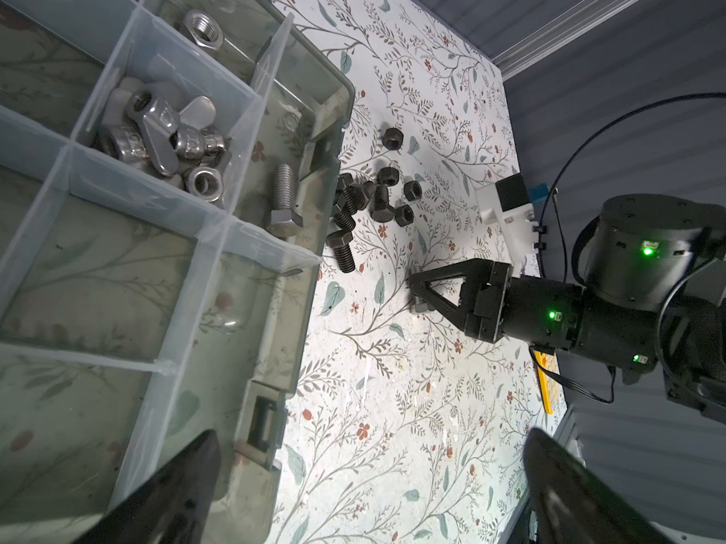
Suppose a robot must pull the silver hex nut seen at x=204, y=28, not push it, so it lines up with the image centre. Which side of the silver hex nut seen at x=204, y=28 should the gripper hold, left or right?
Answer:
right
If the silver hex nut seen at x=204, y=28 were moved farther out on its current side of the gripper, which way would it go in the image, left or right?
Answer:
left
